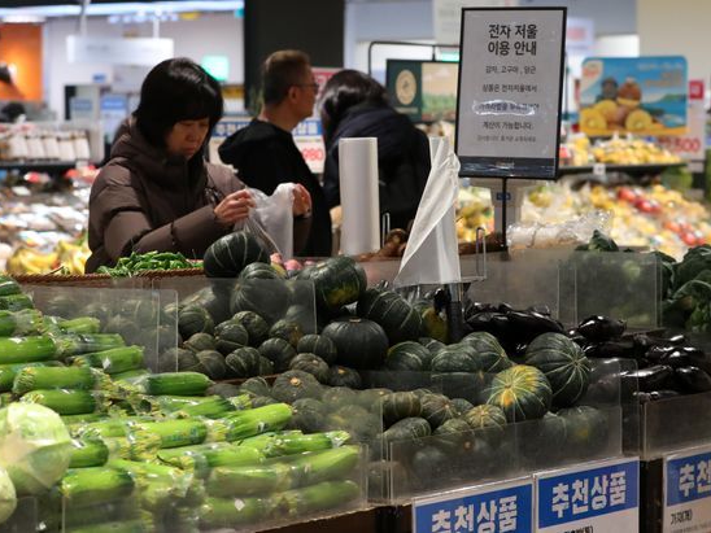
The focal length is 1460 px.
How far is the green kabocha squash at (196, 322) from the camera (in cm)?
322.1
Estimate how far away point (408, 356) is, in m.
3.209
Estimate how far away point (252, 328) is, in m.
3.207
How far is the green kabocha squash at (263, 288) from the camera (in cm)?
324.8
